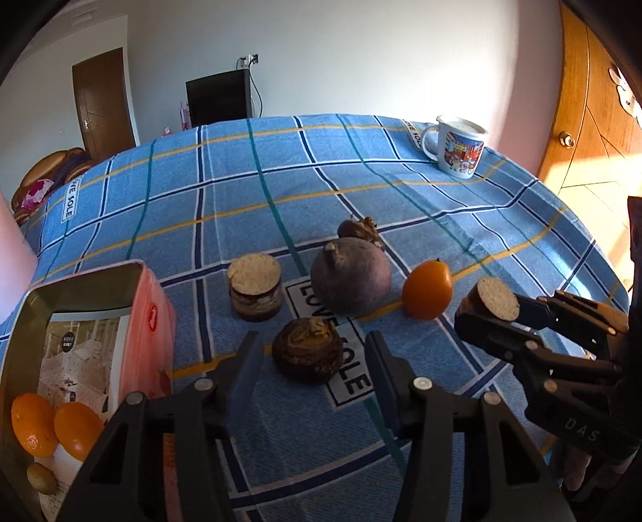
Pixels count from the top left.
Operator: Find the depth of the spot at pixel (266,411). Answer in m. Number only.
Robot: 0.110
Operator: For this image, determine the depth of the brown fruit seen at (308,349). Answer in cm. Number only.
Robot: 11.6
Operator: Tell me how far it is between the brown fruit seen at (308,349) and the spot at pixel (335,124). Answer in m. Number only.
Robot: 0.368
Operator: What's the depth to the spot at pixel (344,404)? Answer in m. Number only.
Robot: 0.116
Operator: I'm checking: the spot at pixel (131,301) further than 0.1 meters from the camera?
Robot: Yes.
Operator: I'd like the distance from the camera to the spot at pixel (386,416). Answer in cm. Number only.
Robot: 7.7
